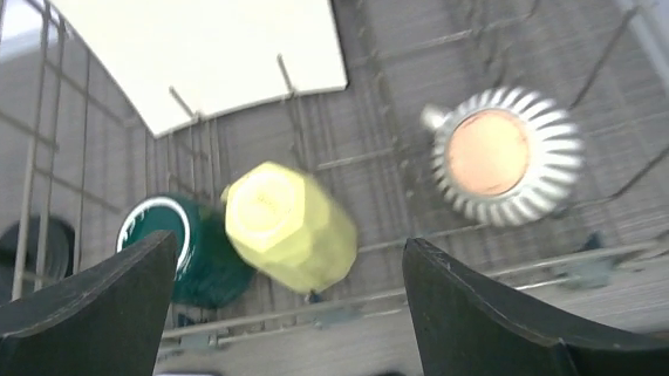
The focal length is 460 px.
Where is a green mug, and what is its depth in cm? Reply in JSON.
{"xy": [212, 277], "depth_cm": 35.8}
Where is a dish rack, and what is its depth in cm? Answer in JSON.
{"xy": [456, 4], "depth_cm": 49.7}
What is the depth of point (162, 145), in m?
0.525
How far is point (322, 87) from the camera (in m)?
0.455
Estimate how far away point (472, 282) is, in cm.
10.0
